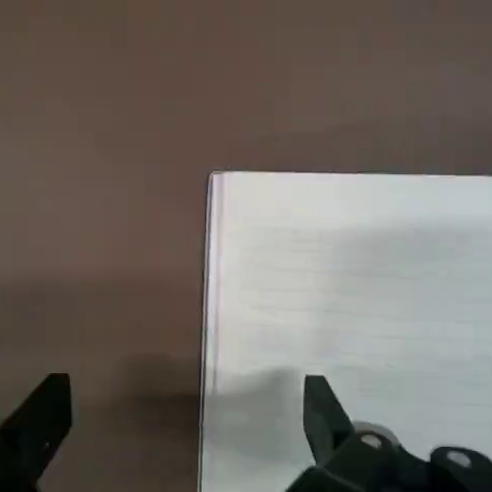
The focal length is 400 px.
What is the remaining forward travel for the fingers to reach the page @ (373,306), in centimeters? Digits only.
1.7
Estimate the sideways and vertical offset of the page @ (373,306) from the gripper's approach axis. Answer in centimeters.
right 7.7; up 2.5
